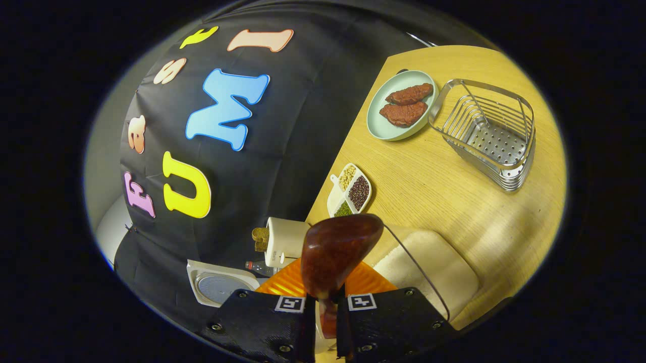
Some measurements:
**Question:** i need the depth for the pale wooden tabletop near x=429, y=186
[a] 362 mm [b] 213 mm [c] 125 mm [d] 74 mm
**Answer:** b

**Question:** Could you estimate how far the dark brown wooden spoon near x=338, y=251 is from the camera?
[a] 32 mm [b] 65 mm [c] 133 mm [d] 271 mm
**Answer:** b

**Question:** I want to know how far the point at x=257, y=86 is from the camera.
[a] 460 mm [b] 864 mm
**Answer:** a

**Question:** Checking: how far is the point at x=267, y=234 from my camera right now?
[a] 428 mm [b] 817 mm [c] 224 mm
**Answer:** a

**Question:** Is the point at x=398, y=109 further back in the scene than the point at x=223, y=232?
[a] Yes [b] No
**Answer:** b

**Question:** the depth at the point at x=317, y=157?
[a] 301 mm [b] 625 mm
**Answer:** b

